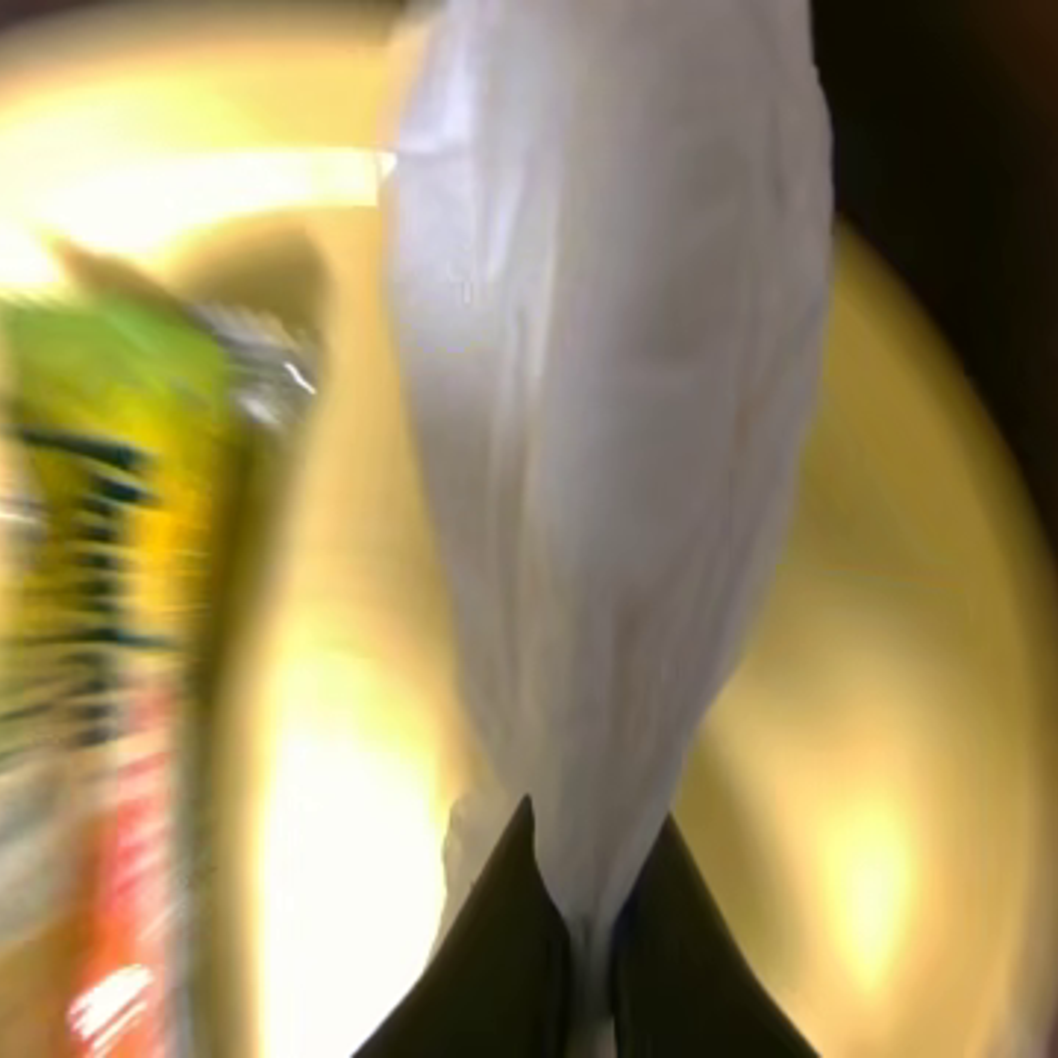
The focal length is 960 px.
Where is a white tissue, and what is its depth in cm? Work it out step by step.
Position in the image: (609, 177)
Edges: (430, 502), (792, 502)
Apparent size = 792 - 430 = 362 px
Real size ≈ 5.1 cm
Distance = focal length * real size / apparent size = 960 * 5.1 / 362 = 13.5 cm
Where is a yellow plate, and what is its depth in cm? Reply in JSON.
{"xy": [127, 127], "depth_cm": 12.7}
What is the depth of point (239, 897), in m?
0.14
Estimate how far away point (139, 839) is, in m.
0.13
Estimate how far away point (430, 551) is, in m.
0.14
